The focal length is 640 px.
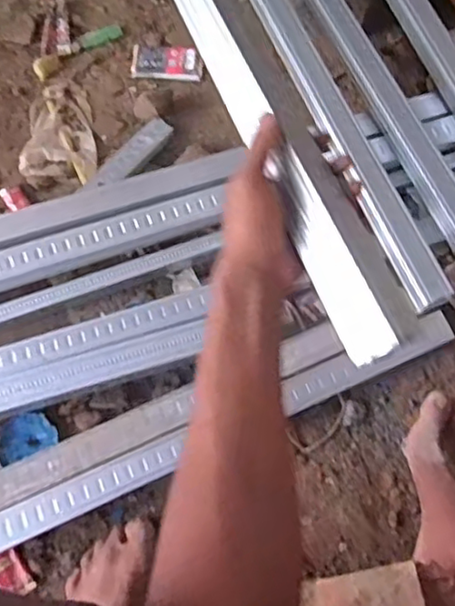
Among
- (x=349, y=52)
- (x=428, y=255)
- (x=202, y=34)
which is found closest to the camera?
(x=202, y=34)

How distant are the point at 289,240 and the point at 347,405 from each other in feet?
1.187

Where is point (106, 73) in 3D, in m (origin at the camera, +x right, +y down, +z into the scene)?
(-0.184, -0.349, 0.929)

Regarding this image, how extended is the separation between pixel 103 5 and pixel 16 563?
0.773 m

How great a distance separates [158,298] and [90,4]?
1.714 ft

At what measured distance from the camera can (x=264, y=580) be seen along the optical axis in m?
0.360

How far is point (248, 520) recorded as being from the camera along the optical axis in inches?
14.52

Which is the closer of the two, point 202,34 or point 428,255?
point 202,34

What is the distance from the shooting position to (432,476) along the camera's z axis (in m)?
0.668

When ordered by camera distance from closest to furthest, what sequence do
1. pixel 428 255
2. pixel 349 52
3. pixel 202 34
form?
pixel 202 34
pixel 428 255
pixel 349 52

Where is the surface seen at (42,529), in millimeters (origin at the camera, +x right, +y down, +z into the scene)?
(-183, 216, 702)

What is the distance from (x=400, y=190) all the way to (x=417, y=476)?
1.085 feet

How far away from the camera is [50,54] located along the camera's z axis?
37.03 inches

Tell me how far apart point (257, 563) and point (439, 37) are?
681 mm

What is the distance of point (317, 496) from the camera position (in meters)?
0.723

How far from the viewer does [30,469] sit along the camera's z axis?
2.312 ft

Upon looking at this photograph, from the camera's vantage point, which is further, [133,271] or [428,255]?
[133,271]

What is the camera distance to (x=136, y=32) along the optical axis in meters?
0.948

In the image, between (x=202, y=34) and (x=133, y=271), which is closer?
(x=202, y=34)

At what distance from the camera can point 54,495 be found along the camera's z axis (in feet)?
2.312

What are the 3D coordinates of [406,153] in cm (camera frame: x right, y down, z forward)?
(21.6, -18.1, 74.4)

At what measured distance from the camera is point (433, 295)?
688 millimetres

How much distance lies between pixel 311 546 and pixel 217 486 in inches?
14.58
